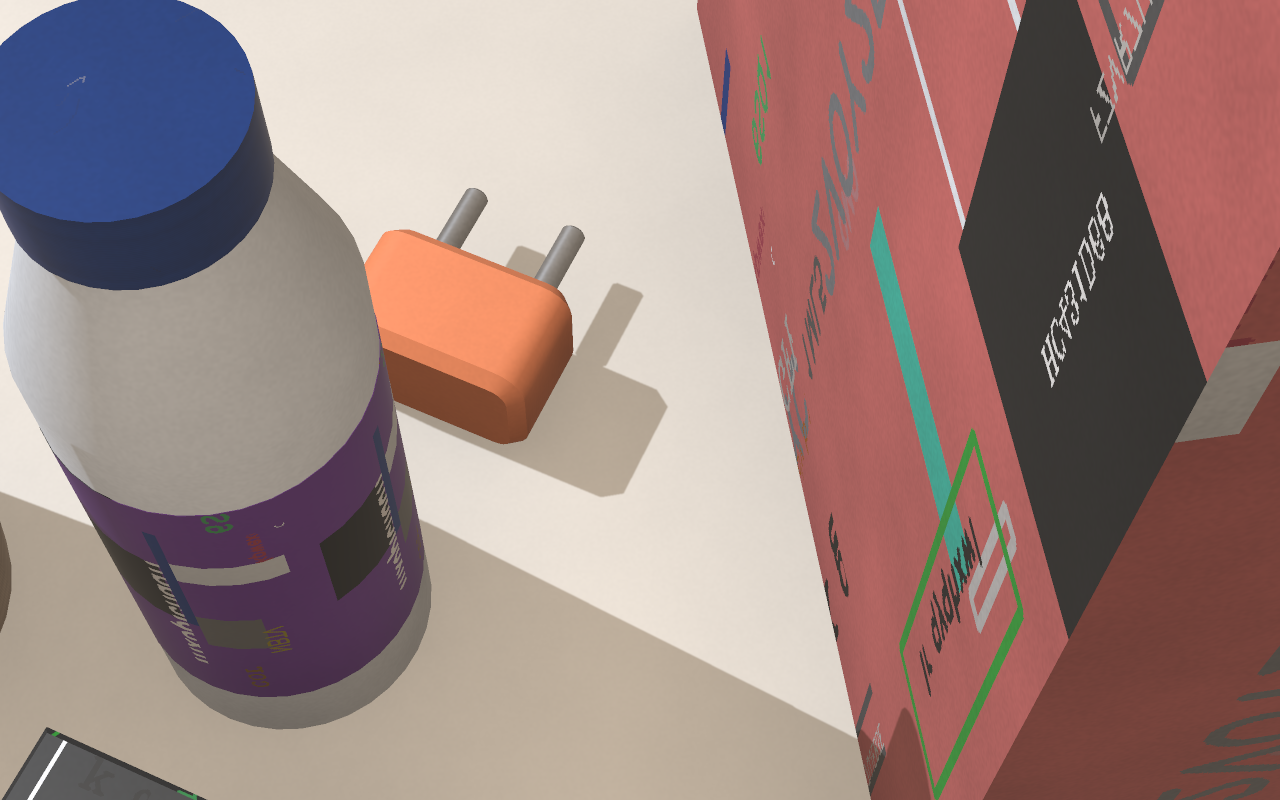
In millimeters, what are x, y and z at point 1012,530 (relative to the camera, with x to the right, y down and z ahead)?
(38, 13, 201)

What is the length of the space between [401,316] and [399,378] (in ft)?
0.041

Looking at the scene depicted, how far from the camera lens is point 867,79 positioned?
24.0 centimetres

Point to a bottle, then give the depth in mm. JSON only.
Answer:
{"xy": [206, 363], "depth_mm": 221}

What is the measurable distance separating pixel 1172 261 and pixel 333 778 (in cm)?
19.7

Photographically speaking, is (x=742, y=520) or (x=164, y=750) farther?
(x=742, y=520)

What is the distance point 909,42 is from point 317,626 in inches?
4.82

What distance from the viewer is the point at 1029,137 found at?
0.177 metres

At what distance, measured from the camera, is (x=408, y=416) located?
0.339 meters

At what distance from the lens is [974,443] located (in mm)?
211

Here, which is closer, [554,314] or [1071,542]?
[1071,542]

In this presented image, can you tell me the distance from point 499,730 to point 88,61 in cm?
14.1

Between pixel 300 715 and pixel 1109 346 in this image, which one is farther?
pixel 300 715

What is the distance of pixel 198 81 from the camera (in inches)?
8.15

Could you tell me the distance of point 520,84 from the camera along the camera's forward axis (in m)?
0.374

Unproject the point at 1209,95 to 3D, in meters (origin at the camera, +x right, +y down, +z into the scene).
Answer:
(0.039, -0.021, 0.134)

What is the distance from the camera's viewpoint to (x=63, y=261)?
207mm

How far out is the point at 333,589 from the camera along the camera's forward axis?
0.896 feet
